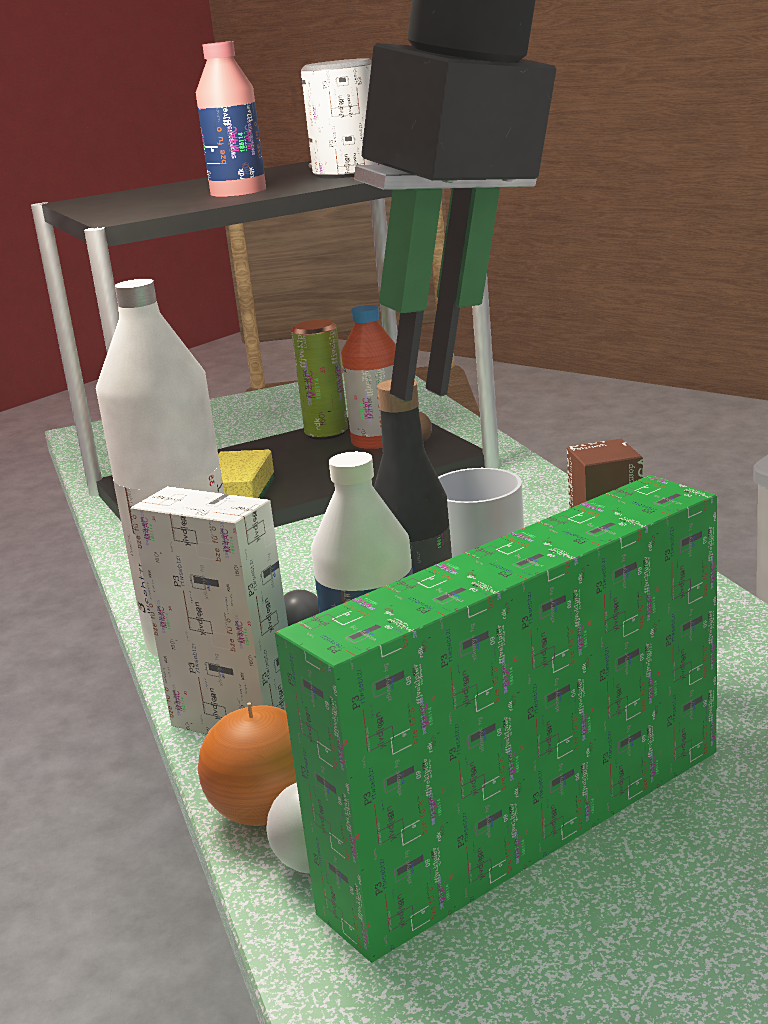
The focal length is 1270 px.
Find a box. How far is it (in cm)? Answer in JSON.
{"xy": [212, 601], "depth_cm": 90.1}
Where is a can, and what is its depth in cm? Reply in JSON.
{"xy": [320, 379], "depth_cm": 148.1}
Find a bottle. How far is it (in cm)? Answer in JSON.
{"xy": [229, 124], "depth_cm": 123.3}
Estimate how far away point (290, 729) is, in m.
0.709
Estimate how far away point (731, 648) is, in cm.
100.2
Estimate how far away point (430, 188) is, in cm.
52.1
